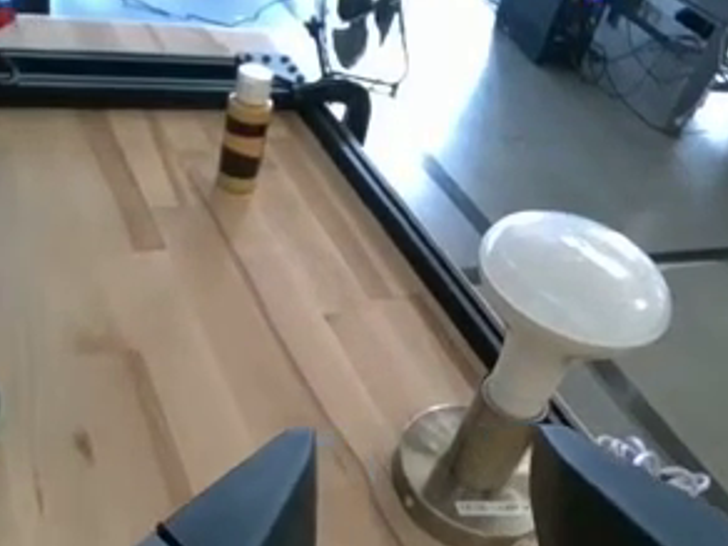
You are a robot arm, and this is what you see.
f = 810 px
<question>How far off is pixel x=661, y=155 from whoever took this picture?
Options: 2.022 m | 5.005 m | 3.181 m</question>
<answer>3.181 m</answer>
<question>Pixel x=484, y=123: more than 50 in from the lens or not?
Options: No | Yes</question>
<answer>Yes</answer>
